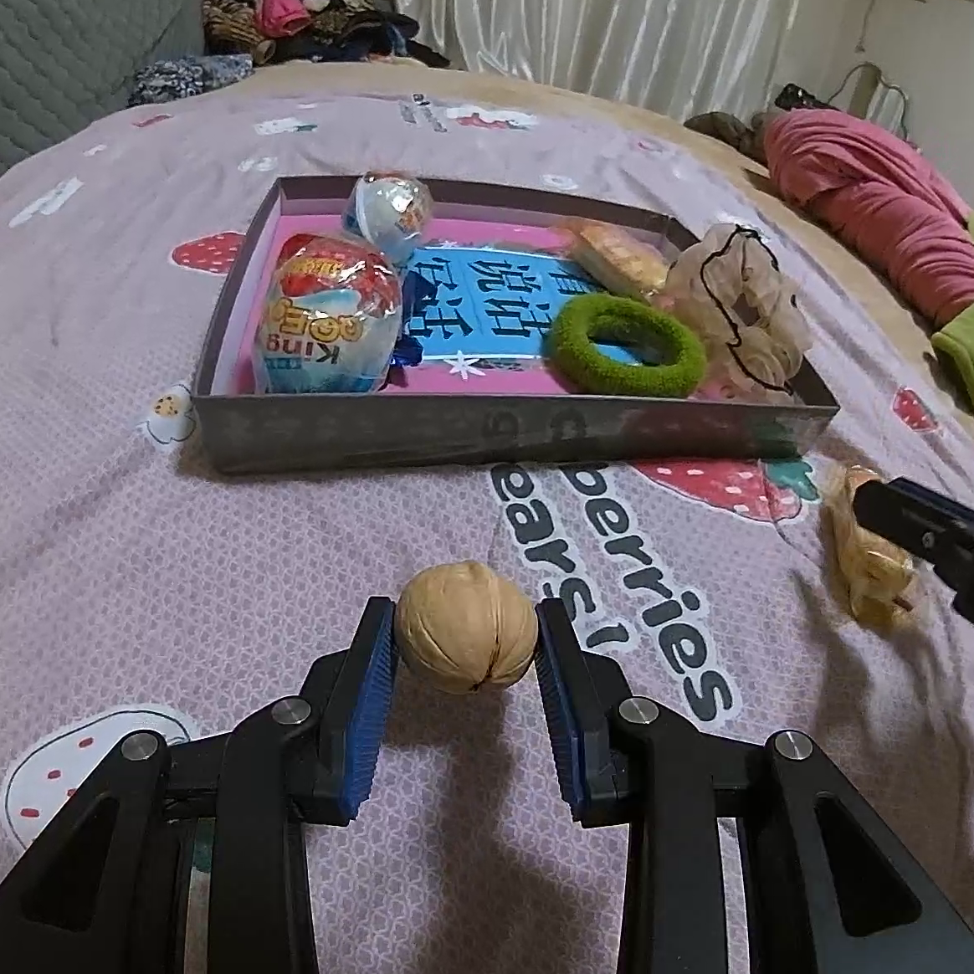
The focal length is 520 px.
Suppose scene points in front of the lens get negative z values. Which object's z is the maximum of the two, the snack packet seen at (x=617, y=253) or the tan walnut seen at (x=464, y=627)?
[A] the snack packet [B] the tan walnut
B
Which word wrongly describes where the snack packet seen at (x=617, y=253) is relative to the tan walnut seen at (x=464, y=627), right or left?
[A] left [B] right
A
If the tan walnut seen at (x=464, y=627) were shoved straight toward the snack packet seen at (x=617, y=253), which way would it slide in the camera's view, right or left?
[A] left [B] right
B
